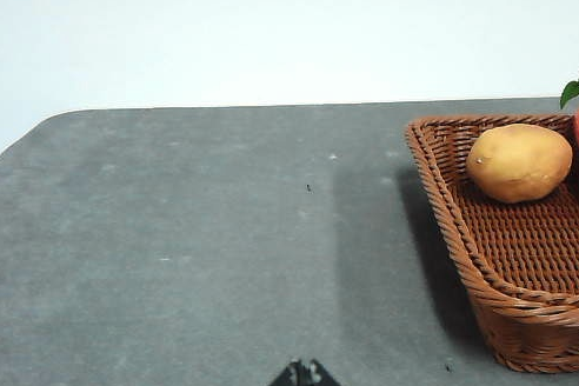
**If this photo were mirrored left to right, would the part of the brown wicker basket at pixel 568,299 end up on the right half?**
No.

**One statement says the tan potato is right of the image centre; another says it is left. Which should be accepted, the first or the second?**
The first.

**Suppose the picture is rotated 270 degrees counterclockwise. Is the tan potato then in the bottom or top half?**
Bottom.

